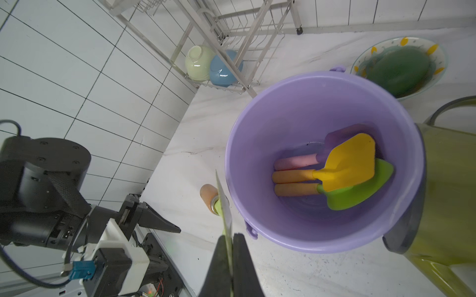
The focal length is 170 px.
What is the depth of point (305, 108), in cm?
27.4
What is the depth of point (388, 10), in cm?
36.8
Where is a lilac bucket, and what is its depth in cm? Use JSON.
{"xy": [314, 103], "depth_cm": 26.0}
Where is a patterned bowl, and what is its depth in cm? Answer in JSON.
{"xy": [374, 54], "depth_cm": 31.3}
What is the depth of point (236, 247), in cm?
8.1
